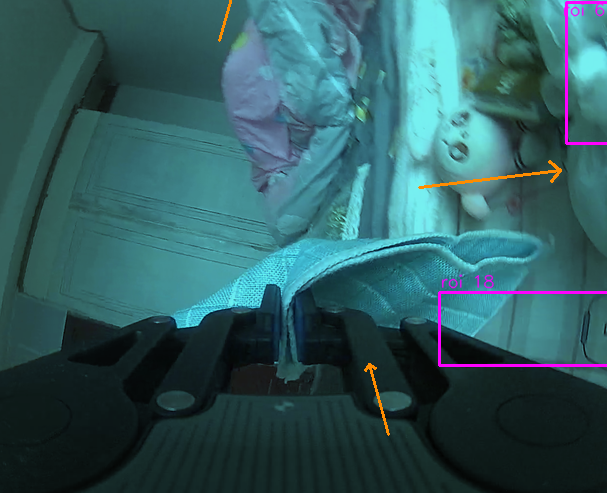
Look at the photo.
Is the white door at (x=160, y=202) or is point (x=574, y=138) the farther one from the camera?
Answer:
The white door at (x=160, y=202).
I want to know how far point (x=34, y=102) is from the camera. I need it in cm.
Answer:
Approx. 239.0 centimeters.
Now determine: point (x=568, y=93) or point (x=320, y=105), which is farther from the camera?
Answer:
Point (x=320, y=105).
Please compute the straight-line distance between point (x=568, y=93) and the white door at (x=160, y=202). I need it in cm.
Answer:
Approx. 292.1 centimeters.
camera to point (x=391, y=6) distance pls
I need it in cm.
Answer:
Approx. 67.6 centimeters.
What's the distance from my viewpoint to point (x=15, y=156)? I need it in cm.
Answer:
Approx. 237.7 centimeters.
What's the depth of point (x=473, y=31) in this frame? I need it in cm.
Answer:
Approx. 40.4 centimeters.
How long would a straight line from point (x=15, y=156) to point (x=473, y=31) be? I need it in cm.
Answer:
Approx. 337.3 centimeters.
